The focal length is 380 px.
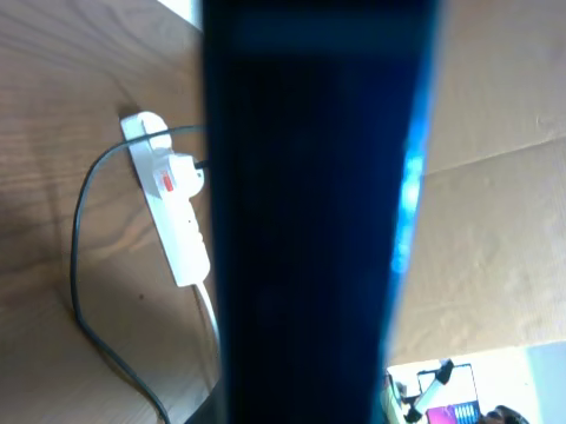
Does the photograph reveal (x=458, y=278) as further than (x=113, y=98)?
Yes

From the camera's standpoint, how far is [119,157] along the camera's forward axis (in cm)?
41.6

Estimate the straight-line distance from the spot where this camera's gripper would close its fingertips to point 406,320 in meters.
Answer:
0.84

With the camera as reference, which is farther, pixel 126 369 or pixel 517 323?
pixel 517 323

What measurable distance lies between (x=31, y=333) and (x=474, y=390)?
9.549 ft

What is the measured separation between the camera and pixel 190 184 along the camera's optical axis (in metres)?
0.44

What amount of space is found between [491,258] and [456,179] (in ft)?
0.60

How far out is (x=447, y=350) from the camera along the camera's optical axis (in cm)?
84.2

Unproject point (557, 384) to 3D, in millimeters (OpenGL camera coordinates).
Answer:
(2086, -1315, -2840)

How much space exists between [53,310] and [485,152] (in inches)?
30.74

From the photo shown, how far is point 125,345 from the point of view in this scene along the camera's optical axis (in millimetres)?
352

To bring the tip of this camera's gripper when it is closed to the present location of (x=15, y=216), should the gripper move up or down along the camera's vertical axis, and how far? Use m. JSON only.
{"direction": "up", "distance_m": 0.031}

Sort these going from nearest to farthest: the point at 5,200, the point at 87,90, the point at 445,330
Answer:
the point at 5,200 → the point at 87,90 → the point at 445,330

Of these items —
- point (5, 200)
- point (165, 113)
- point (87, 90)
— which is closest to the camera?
point (5, 200)

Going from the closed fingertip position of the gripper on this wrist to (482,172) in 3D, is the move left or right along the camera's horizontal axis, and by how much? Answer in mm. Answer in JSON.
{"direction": "right", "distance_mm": 410}

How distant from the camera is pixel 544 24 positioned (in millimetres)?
708

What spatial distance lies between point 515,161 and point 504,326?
1.156 feet

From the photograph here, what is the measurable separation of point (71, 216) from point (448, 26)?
752mm

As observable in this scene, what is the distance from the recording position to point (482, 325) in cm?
81.9

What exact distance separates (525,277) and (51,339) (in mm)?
847

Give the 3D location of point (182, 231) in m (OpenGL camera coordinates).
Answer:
(-0.119, -0.023, -0.457)

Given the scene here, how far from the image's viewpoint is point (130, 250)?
1.293 feet

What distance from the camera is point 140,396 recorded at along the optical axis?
35.4 cm

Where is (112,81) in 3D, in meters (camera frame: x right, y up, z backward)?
(-0.194, 0.149, -0.439)

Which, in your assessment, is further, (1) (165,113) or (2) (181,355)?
(1) (165,113)

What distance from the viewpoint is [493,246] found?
2.601ft

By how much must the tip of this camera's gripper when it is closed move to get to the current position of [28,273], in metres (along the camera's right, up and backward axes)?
(-0.184, -0.011, -0.182)
